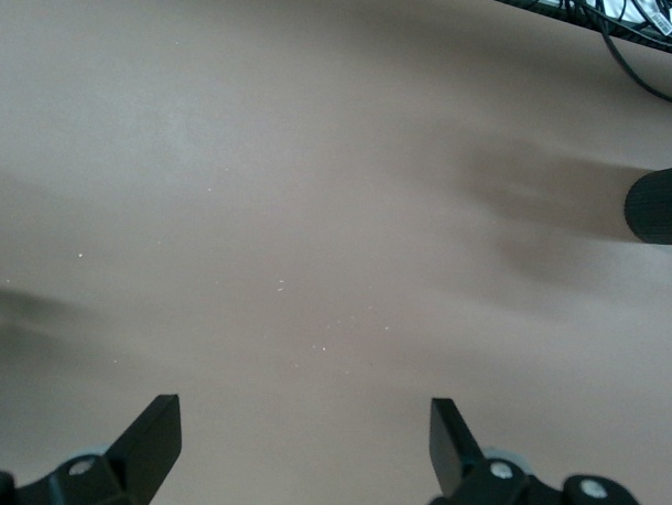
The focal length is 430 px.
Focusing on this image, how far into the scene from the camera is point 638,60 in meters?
0.541

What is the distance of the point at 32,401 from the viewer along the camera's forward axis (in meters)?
0.573

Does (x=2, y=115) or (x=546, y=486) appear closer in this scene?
(x=546, y=486)

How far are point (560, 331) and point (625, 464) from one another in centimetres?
20.8

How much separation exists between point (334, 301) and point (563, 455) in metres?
0.378

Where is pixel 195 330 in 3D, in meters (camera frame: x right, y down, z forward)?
(-0.186, 0.103, 0.566)

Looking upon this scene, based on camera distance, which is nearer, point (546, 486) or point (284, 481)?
point (546, 486)

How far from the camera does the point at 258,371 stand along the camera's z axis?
0.568 meters

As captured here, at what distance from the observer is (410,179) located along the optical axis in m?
0.552

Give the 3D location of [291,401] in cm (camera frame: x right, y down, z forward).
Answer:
(-6.0, 20.0, 57.1)

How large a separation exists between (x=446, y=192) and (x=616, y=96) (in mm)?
251

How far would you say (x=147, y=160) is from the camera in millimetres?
553

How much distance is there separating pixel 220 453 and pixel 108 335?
21.9 cm

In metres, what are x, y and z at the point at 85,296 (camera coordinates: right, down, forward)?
(-0.333, 0.058, 0.564)

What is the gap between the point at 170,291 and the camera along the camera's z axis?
1.846 ft

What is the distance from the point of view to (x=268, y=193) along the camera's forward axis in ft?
1.817

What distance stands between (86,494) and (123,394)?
54.4 cm

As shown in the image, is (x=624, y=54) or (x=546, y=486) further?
(x=624, y=54)

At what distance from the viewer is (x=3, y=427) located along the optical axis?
575 mm

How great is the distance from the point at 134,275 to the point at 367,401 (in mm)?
352

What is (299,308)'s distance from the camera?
563mm
